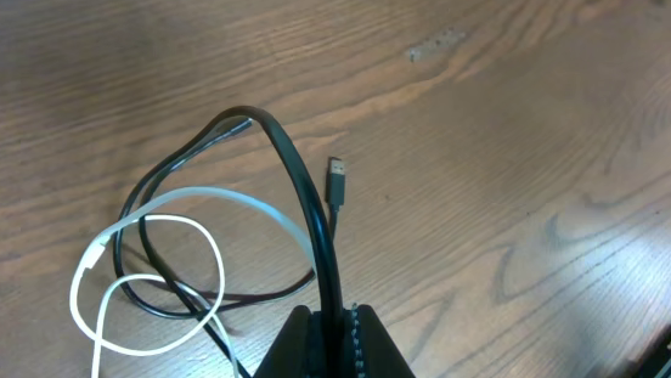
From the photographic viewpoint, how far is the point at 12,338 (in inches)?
10.02

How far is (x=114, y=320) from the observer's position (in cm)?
27.7

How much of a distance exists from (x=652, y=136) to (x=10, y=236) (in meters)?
0.699

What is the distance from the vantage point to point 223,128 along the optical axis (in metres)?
0.317

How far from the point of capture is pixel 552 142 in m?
0.454

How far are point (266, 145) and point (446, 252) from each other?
0.198 meters

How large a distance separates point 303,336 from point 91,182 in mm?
270

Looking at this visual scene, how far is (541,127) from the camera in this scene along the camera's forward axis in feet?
1.479

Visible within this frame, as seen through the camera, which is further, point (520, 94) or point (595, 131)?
point (595, 131)

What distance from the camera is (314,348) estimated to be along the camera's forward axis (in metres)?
0.077

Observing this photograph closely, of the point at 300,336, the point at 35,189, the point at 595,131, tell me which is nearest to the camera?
the point at 300,336

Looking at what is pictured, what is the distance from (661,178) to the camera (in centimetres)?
51.7

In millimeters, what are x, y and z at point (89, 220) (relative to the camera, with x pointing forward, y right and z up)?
(279, -176, -23)

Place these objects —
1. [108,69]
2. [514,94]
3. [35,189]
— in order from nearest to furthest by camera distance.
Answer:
1. [35,189]
2. [108,69]
3. [514,94]

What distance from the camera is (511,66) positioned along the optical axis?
44.7 centimetres

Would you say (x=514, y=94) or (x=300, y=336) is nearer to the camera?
(x=300, y=336)

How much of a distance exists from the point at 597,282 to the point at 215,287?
1.379 ft

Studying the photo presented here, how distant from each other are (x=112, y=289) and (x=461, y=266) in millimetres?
301

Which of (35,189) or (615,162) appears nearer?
(35,189)

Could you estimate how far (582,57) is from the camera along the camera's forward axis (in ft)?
1.619

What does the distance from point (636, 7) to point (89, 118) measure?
0.689 metres

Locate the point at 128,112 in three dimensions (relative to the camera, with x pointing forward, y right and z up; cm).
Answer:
(29.8, -15.8, 5.8)

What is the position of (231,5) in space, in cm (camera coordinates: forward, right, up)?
(34.0, -9.0, 15.9)
